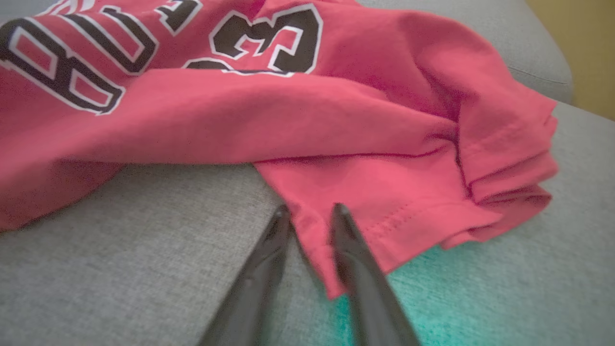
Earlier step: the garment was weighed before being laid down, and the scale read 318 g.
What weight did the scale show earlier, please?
318 g
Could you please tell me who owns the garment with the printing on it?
I can't tell from the photo who owns it.
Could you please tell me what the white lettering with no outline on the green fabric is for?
The fabric is red, with white-outlined black lettering.
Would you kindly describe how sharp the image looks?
Rather soft and slightly blurry.
Range to the spot at pixel (87, 198)? Spell it out.
ninety-seven millimetres
Tell me which of the spot at pixel (256, 176) and the point at (432, 312) is more distant from the lens.
the spot at pixel (256, 176)
